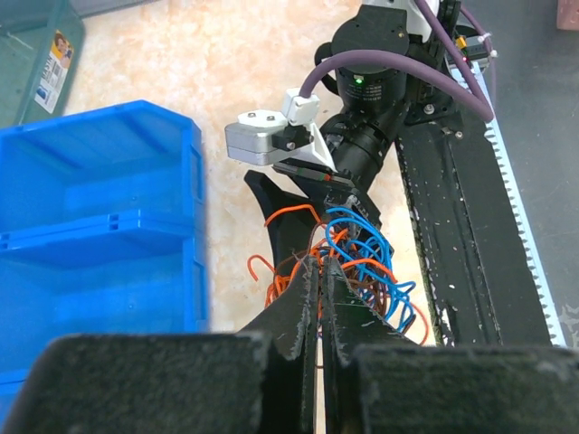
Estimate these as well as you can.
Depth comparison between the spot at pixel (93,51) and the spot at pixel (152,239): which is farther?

spot at pixel (93,51)

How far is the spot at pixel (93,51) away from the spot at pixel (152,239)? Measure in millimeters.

409

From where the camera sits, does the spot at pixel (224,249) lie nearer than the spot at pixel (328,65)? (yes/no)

No.

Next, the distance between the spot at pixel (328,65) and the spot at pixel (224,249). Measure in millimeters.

324

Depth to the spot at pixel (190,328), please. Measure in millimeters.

445

